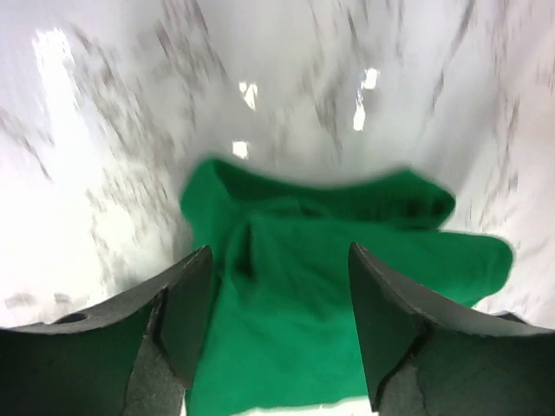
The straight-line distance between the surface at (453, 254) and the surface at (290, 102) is 0.122 meters.
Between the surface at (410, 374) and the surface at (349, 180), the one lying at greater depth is the surface at (349, 180).
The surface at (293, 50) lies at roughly 0.167 meters from the camera.
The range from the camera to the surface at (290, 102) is 0.181 meters.
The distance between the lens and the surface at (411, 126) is 0.215 meters.
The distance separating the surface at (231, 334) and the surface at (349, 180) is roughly 0.122 meters.
